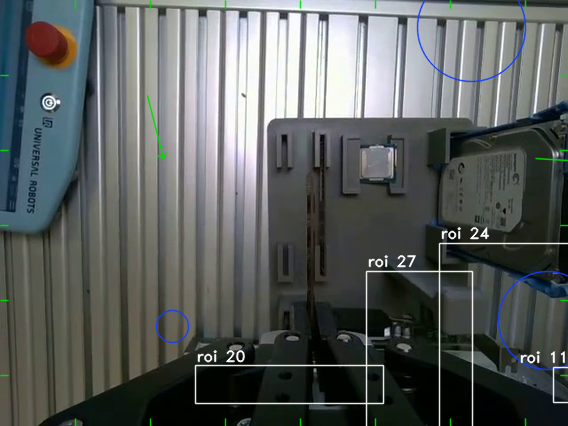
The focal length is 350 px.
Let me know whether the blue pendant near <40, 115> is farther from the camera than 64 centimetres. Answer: No.
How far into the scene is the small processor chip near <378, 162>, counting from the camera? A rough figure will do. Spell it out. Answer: Thirty-four centimetres.
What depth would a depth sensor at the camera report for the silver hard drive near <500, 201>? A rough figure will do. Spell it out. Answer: Twenty-six centimetres.
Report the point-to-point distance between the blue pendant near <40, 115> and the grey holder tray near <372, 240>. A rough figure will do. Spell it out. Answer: Thirty-four centimetres.
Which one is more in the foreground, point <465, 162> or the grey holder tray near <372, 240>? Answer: Point <465, 162>.
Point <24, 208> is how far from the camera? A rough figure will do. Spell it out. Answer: Thirty-two centimetres.
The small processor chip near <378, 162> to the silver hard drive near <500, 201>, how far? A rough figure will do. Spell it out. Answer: Twelve centimetres.
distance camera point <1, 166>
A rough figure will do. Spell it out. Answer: Thirty-two centimetres.
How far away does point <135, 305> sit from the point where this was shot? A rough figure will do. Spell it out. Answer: Thirty-seven centimetres.
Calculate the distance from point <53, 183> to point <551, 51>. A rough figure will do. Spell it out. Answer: Fifty centimetres.
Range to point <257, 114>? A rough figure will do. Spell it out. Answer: Thirty-five centimetres.
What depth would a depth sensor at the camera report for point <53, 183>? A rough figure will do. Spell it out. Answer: Thirty-two centimetres.
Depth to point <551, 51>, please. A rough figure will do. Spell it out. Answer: Thirty-five centimetres.
